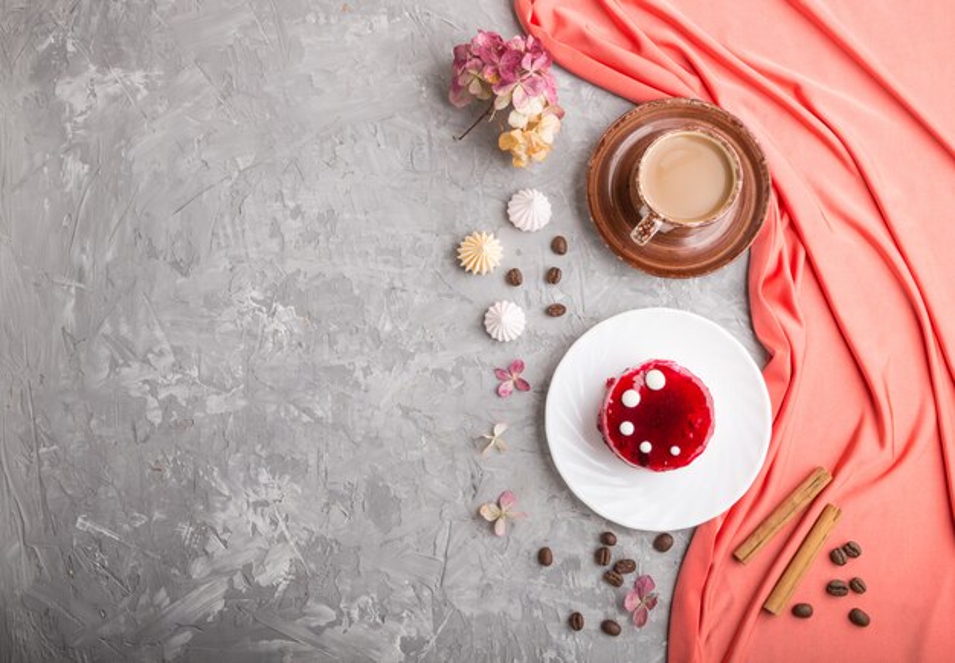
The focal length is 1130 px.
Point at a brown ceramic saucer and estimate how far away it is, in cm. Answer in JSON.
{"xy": [679, 240], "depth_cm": 82.7}
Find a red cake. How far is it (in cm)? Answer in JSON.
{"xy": [656, 416], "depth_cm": 79.6}
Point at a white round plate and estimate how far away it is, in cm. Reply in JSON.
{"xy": [643, 483], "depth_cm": 83.5}
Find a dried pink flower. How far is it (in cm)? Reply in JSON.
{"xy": [510, 89], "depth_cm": 80.9}
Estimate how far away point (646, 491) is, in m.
0.834
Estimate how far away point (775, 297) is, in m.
0.859
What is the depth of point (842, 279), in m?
0.864
